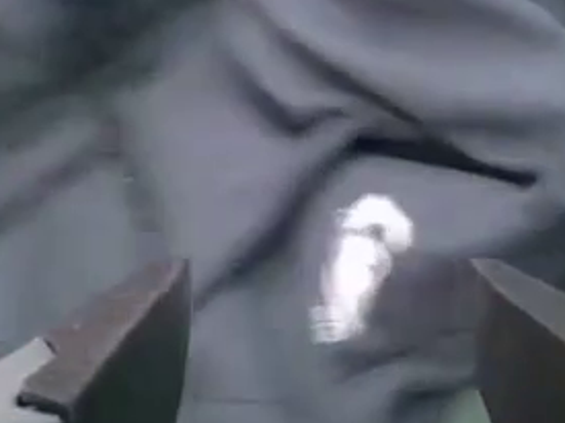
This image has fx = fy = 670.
the surface at x=161, y=284 distance to camera ... 8.9 centimetres
measured distance the surface at x=524, y=345 to the surface at x=11, y=337 ... 18.1 centimetres
the surface at x=11, y=337 vs the surface at x=512, y=356 closest ... the surface at x=512, y=356
